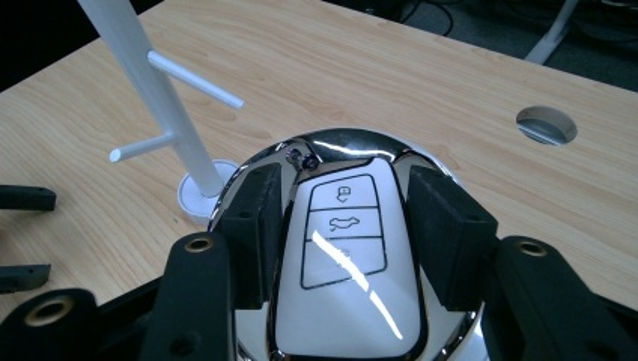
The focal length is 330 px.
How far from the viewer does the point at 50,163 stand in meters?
0.325

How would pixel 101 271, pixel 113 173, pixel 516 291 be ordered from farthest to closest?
pixel 113 173
pixel 101 271
pixel 516 291

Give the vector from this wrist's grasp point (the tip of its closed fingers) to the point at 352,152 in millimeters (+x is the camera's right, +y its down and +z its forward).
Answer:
(6, -19, 30)

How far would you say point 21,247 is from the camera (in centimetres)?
27.1

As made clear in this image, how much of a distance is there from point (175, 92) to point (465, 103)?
263 mm

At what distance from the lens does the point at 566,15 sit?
1.252 meters

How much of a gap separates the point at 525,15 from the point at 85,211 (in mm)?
1880

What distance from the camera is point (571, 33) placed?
1438mm

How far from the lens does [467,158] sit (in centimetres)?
28.2

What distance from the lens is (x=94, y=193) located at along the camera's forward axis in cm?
29.7

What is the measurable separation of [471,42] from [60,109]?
153.5 cm

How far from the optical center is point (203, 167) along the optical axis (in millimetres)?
241

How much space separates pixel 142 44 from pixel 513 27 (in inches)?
69.03

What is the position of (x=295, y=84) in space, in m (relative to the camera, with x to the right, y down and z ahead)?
(-0.025, -0.105, 0.359)

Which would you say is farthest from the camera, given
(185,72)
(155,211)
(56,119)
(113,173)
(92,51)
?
(92,51)

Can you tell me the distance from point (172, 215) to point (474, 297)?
25.4 cm

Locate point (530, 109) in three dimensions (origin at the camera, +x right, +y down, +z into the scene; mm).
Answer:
(204, -68, 312)

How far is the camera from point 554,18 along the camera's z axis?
1486 millimetres

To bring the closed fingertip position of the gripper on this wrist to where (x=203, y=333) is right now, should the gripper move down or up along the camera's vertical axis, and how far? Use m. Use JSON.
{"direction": "down", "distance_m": 0.016}

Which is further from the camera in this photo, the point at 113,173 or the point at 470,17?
the point at 470,17

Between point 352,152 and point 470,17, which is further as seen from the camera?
point 470,17

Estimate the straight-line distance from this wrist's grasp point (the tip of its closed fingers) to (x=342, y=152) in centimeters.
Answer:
3.7

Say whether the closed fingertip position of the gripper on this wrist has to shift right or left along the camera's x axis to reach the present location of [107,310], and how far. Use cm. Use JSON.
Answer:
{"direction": "left", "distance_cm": 5.1}

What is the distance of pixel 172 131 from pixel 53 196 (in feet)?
0.525

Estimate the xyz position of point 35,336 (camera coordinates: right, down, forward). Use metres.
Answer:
(-0.044, 0.024, 0.051)

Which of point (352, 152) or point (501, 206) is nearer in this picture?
point (352, 152)

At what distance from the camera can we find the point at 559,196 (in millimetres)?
254
